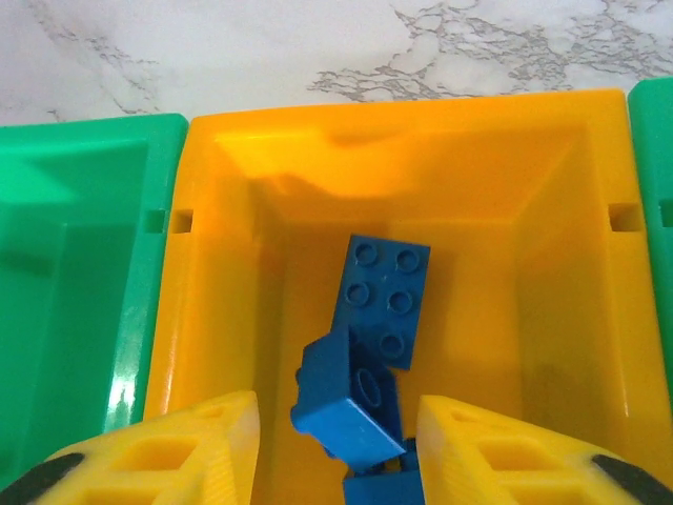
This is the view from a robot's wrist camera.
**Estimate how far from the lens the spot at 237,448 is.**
From the viewpoint of this photo, the spot at 237,448 is 76 millimeters away.

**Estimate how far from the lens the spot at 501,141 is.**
From the viewpoint of this photo, the spot at 501,141 is 112 millimeters away.

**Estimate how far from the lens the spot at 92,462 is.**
From the viewpoint of this photo, the spot at 92,462 is 62 millimeters away.

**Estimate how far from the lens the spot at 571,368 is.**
From the viewpoint of this photo, the spot at 571,368 is 119 millimeters away.

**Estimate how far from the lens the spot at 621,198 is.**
From the viewpoint of this photo, the spot at 621,198 is 97 millimeters away.

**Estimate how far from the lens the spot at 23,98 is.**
From the viewpoint of this photo, the spot at 23,98 is 239 millimeters away.

